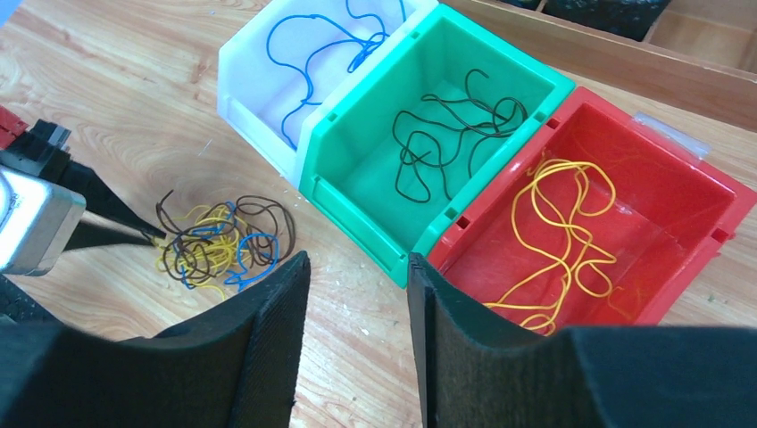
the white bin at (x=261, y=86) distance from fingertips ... 276 millimeters
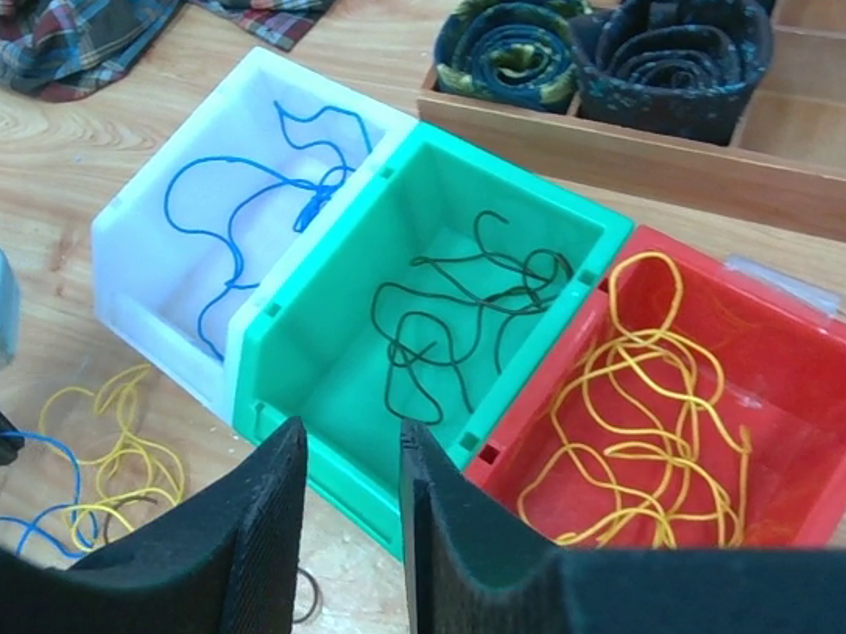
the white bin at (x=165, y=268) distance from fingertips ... 296 millimeters
